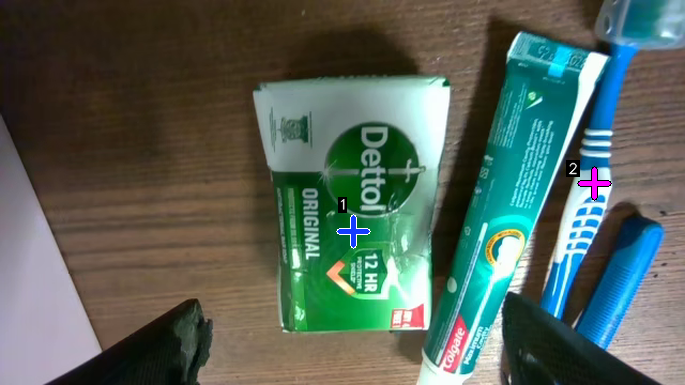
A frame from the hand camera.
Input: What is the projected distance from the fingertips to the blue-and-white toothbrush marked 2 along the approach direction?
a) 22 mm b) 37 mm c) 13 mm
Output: b
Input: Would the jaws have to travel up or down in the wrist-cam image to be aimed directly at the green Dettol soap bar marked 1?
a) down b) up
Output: b
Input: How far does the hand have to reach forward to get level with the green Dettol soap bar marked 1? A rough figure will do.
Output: 21 mm
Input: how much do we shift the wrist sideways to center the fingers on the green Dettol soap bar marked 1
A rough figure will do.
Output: Right by 4 mm
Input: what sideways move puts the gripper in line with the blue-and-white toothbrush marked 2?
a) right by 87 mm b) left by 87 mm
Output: a
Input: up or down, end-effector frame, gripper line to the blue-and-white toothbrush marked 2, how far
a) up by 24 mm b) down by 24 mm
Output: a
